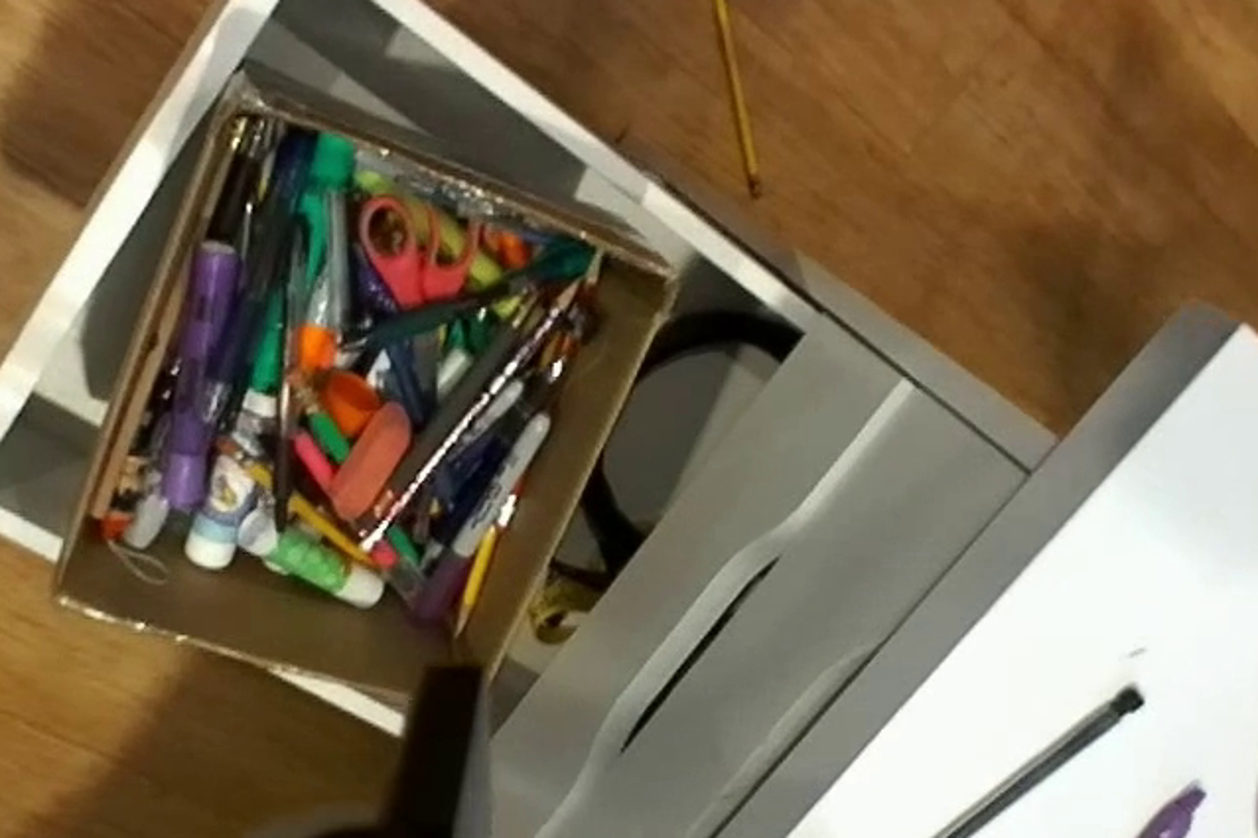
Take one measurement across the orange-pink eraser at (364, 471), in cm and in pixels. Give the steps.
True size ≈ 5.6 cm
Edge pixels: (338, 513), (403, 412)
Size in pixels = √((403 − 338)² + (513 − 412)²) = 120 px
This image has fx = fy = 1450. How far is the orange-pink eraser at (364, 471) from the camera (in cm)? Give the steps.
Depth = focal length × true size ÷ size in pixels = 1450 × 5.6 ÷ 120 = 67.7 cm
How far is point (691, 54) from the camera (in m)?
1.126
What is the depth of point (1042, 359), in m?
1.310
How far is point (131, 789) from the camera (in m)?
1.311
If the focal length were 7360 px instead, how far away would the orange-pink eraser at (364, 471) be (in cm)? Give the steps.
Depth = focal length × true size ÷ size in pixels = 7360 × 5.6 ÷ 120 = 343.5 cm
